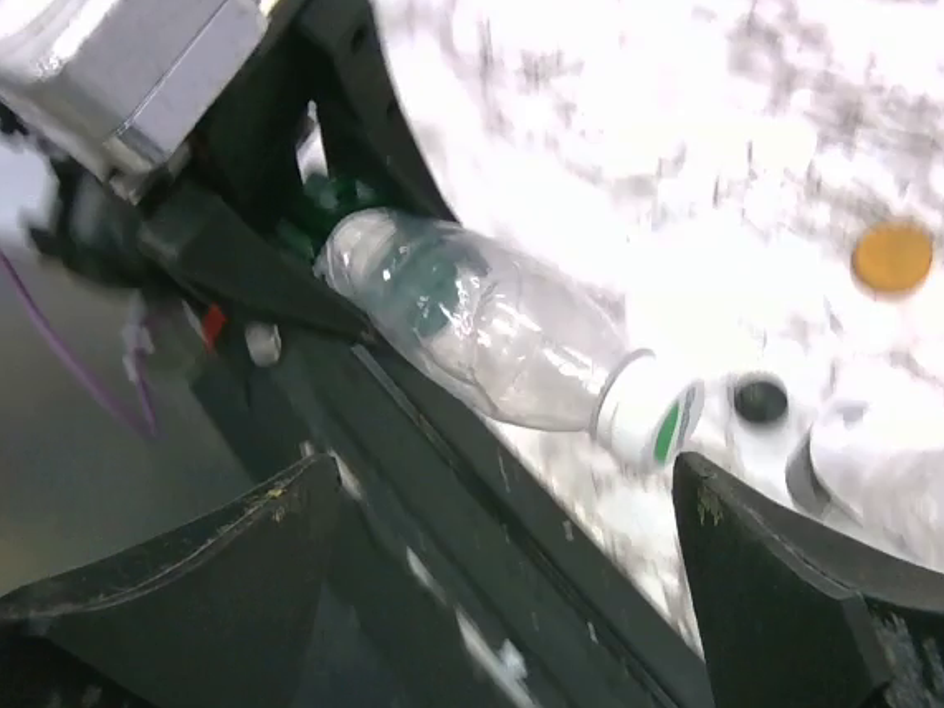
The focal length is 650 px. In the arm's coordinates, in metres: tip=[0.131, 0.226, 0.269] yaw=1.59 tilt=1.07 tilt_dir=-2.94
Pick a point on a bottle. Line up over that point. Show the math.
Bottle: at (483, 318)
Where the gripper would land: (658, 485)
Offset right in the picture ≈ -0.020 m
Offset up in the picture ≈ 0.047 m
Picture right, in the arm's axes = (cos(yaw), sin(yaw)) = (cos(1.59), sin(1.59)) = (-0.019, 1.000)
Picture up, in the arm's axes = (-sin(yaw), cos(yaw)) = (-1.000, -0.019)
Move = offset right * picture right + offset up * picture up = -0.020 * (-0.019, 1.000) + 0.047 * (-1.000, -0.019) = (-0.047, -0.021) m
Goal = tip + move = (0.131, 0.226) + (-0.047, -0.021) = (0.084, 0.205) m
Distance to move = sqrt((-0.047)^2 + (-0.021)^2) = 0.051 m
Lined up already (within 0.02 m)? 0.051 >= 0.02, so no
